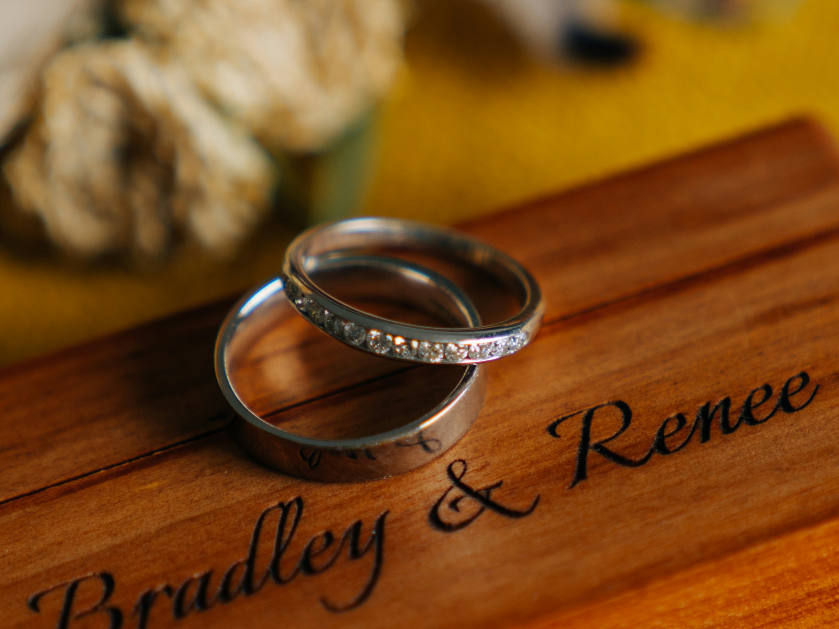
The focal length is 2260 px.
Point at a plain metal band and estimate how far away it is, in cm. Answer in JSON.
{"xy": [354, 449], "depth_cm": 18.2}
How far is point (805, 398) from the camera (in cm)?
18.9
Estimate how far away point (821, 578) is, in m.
0.185
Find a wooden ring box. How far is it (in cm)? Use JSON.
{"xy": [439, 595], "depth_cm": 17.8}
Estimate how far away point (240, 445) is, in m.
0.189
